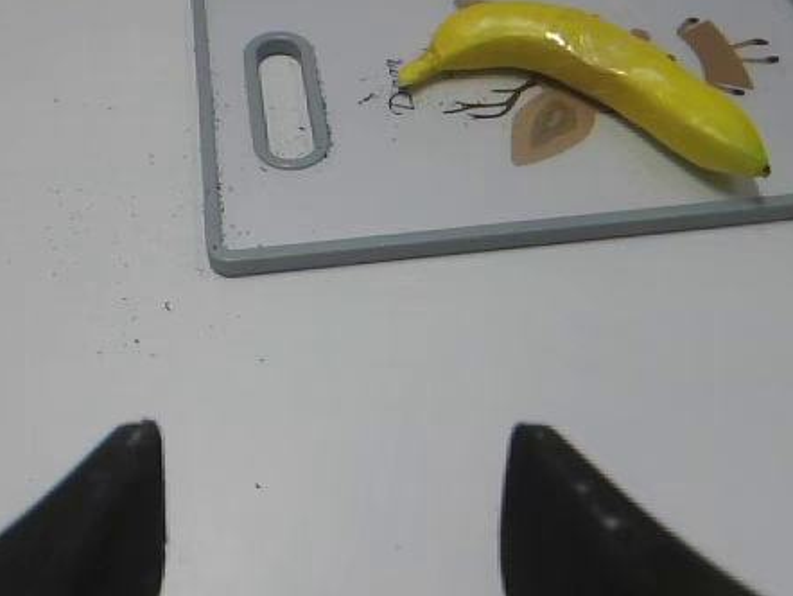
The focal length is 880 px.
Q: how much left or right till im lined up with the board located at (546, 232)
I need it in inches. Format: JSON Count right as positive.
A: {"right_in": 4.2}
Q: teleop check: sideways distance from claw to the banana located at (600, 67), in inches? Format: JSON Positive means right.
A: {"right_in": 5.5}
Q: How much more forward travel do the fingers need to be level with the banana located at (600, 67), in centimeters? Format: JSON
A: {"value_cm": 35.5}
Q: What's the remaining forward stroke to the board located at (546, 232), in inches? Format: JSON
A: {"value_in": 11.7}
